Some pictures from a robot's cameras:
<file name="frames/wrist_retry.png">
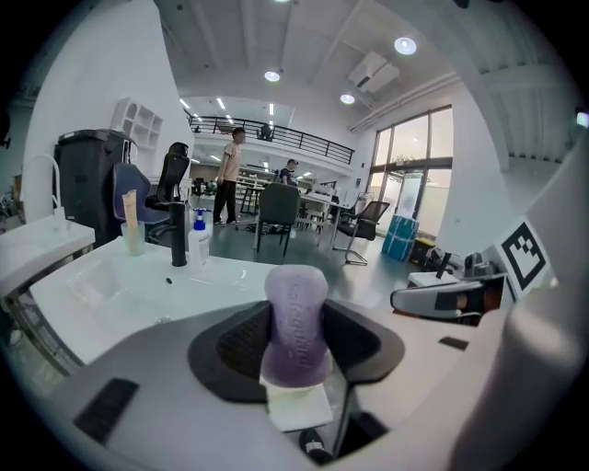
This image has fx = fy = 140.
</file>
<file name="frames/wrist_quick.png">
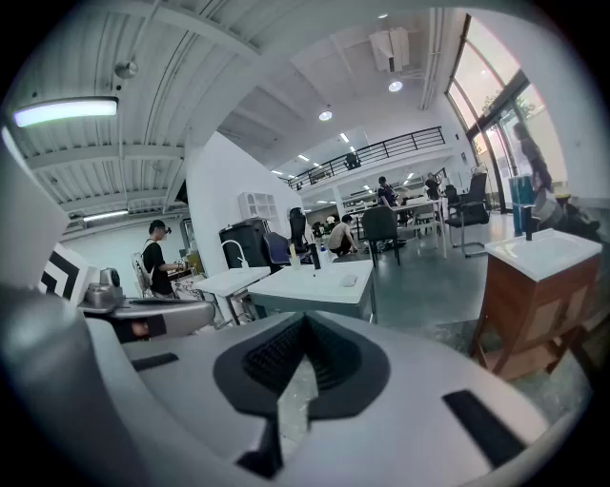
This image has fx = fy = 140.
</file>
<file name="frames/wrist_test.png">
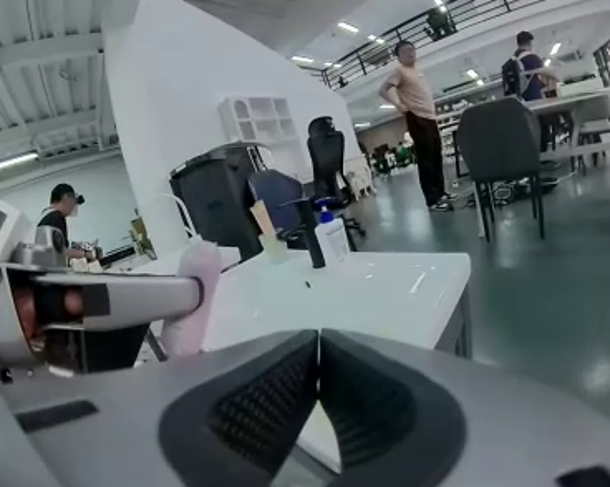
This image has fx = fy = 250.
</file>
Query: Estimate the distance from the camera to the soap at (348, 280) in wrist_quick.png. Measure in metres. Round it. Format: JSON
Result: {"answer_m": 0.6}
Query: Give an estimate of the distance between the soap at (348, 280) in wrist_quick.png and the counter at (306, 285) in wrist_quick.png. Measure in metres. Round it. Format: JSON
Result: {"answer_m": 0.2}
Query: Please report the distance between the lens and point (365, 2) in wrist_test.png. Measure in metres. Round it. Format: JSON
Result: {"answer_m": 3.8}
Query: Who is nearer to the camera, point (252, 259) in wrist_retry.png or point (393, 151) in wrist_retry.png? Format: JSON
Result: {"answer": "point (252, 259) in wrist_retry.png"}
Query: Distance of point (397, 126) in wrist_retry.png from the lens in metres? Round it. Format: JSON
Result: {"answer_m": 3.5}
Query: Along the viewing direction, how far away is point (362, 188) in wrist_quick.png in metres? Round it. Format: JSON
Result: {"answer_m": 5.8}
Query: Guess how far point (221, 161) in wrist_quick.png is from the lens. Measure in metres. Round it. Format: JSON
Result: {"answer_m": 2.6}
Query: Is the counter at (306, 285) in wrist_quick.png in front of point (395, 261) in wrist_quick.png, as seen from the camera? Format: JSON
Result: {"answer": true}
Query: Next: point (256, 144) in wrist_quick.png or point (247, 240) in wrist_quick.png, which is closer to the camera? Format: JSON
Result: {"answer": "point (247, 240) in wrist_quick.png"}
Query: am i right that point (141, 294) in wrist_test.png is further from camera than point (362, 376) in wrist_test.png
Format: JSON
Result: {"answer": true}
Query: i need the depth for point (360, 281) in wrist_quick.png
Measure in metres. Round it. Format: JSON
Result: {"answer_m": 0.6}
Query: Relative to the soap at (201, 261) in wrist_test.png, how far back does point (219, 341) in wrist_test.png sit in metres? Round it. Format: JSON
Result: {"answer_m": 0.3}
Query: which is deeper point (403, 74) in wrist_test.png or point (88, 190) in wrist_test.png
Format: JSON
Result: {"answer": "point (88, 190) in wrist_test.png"}
